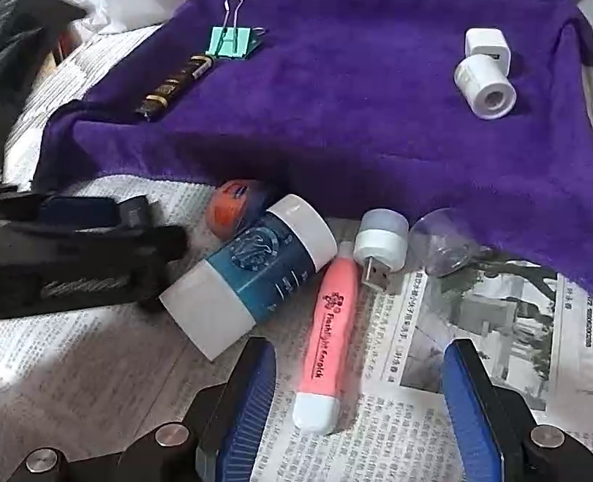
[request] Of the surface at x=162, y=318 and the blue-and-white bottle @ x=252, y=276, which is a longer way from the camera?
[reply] The surface at x=162, y=318 is further away.
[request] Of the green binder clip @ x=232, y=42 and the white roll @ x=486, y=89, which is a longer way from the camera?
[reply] The green binder clip is further away.
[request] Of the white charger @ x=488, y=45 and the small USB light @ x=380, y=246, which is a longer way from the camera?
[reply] The white charger is further away.
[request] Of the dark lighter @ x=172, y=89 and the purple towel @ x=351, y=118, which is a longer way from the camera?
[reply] The dark lighter is further away.
